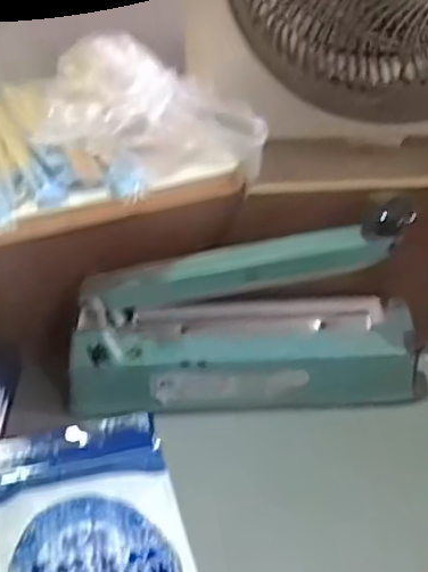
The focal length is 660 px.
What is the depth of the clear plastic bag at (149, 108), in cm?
53.2
